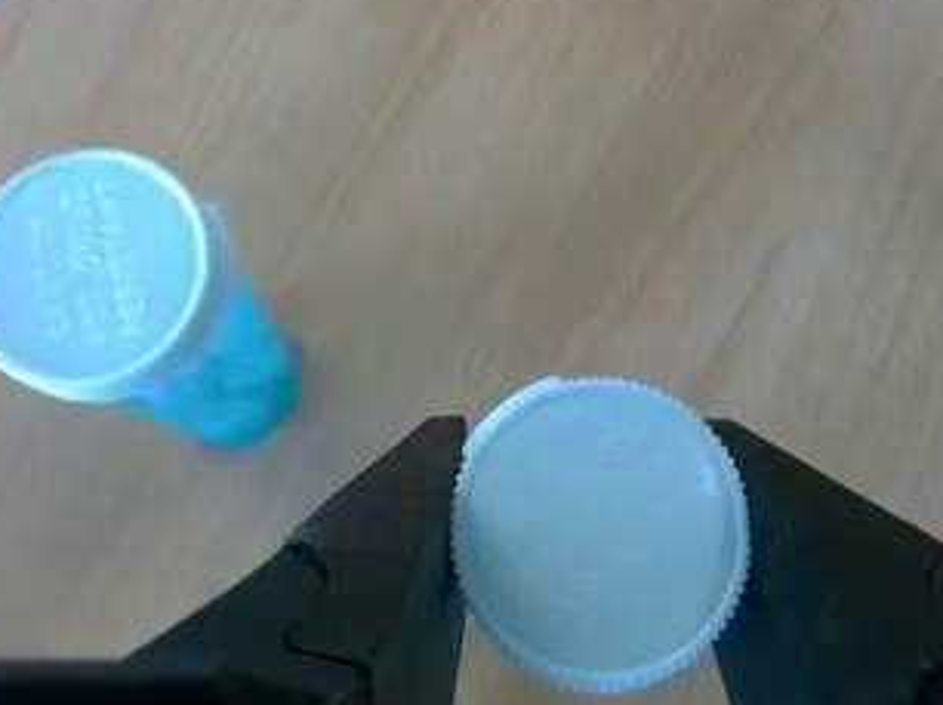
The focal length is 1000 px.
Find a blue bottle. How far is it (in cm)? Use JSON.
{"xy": [115, 300], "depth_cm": 10.2}
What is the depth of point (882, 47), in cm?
17.9
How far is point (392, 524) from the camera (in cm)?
7.7
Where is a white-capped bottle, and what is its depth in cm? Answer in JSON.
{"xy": [596, 524], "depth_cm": 8.6}
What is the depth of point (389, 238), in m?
0.169
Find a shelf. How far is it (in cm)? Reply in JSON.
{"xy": [812, 195], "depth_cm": 17.1}
